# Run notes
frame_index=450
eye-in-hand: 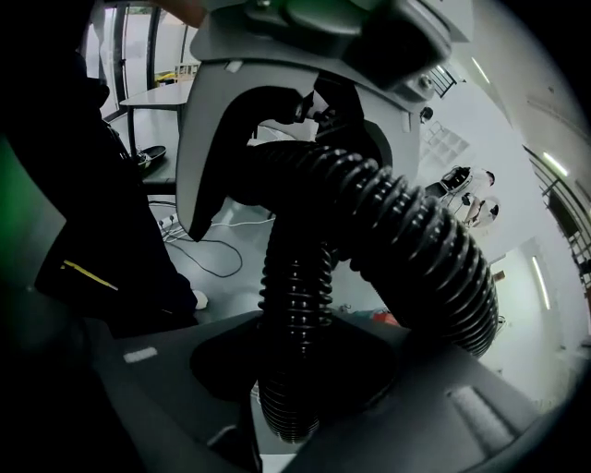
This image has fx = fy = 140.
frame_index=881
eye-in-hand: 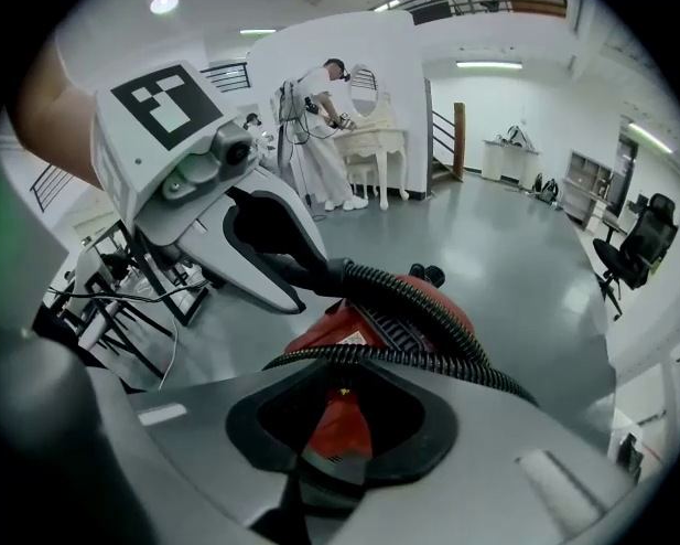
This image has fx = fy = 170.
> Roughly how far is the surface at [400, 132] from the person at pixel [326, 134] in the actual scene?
The vector from the surface at [400, 132] to the person at pixel [326, 134] has a length of 0.723 metres.
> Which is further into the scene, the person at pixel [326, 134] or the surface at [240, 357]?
Of the two, the person at pixel [326, 134] and the surface at [240, 357], the farther is the person at pixel [326, 134].
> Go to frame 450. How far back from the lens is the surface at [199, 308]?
The surface at [199, 308] sits 0.689 metres from the camera.
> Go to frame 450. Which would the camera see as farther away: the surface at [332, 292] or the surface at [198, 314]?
In terms of distance to the camera, between the surface at [332, 292] and the surface at [198, 314] the larger belongs to the surface at [332, 292].
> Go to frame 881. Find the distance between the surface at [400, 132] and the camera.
Seen from the camera, the surface at [400, 132] lies at a depth of 1.300 metres.
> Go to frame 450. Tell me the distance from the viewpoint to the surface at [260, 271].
The image puts the surface at [260, 271] at a depth of 0.951 metres.
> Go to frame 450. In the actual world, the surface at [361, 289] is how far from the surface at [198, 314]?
The Euclidean distance from the surface at [361, 289] to the surface at [198, 314] measures 1.307 metres.
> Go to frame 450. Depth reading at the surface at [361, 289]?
Seen from the camera, the surface at [361, 289] lies at a depth of 1.194 metres.
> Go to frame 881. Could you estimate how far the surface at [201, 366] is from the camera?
The scene depth at the surface at [201, 366] is 0.643 metres.
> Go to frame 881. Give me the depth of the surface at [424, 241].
From the lens, the surface at [424, 241] is about 1.101 metres away.
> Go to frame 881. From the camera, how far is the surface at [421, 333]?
The range from the camera to the surface at [421, 333] is 0.151 metres.
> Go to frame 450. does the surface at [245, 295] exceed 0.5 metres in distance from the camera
Yes.
